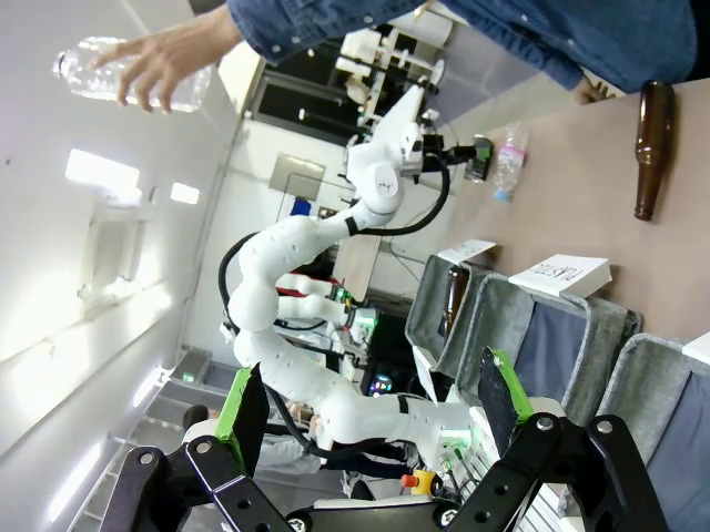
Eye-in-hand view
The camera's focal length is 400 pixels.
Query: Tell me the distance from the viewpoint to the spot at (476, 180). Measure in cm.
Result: About 83.9 cm.
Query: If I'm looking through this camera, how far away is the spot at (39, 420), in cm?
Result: About 204.2 cm.
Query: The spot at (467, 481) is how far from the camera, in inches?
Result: About 31.7 in.
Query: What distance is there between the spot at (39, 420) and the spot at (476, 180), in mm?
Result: About 2910 mm.
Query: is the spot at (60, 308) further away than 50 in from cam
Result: Yes.
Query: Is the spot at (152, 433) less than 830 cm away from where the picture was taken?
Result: Yes.
